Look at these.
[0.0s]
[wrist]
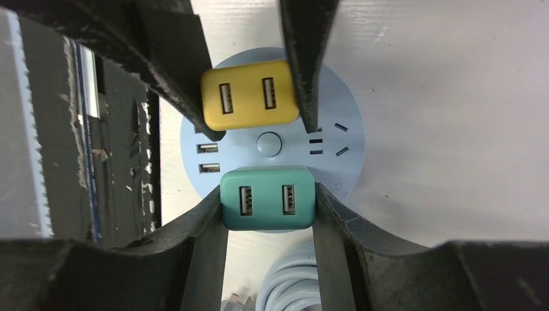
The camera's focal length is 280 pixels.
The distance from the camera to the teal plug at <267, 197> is 0.116 m.
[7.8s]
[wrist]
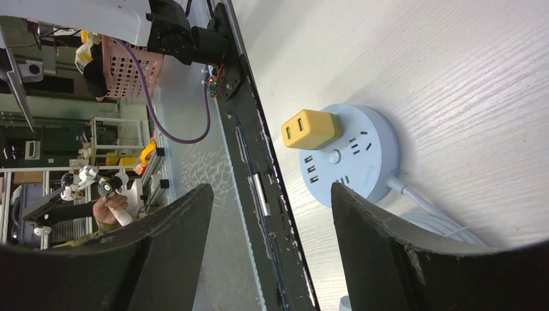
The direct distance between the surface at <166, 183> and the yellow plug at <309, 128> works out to 0.694 m.
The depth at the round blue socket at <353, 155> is 0.267 m.
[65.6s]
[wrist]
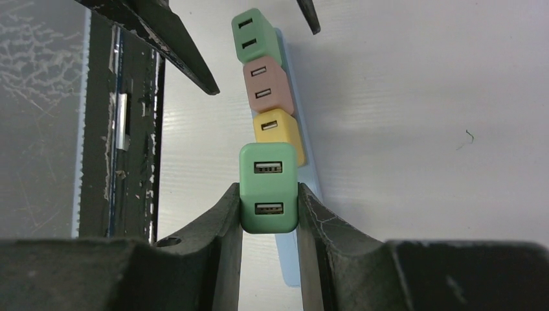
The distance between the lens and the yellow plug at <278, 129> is 0.199 m.
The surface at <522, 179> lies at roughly 0.210 m from the camera.
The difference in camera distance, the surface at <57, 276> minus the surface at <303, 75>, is -0.241 m.
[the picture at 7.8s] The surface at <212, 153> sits 0.585 m from the camera.
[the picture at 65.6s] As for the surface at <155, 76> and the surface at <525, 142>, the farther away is the surface at <155, 76>.
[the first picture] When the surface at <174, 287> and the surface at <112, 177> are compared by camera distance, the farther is the surface at <112, 177>.
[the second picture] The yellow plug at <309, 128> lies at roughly 0.250 m from the camera.
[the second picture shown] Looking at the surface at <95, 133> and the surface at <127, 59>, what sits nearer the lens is the surface at <127, 59>.
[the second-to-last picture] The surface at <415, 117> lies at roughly 0.247 m from the camera.
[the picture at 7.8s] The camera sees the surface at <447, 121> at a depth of 0.226 m.
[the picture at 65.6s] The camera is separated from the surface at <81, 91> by 0.370 m.
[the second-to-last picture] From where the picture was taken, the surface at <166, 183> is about 0.838 m away.
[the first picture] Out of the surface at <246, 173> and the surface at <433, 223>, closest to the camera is the surface at <246, 173>.
